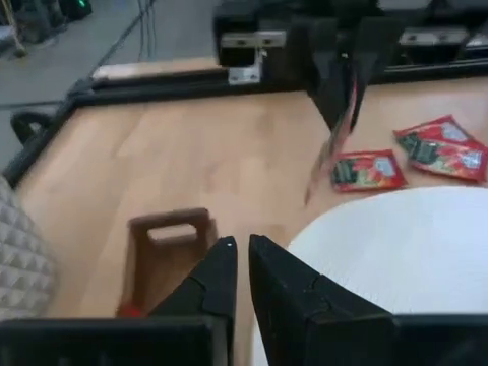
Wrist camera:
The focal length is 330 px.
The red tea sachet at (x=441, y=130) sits three hundred ninety-nine millimetres from the gripper's fingertips.
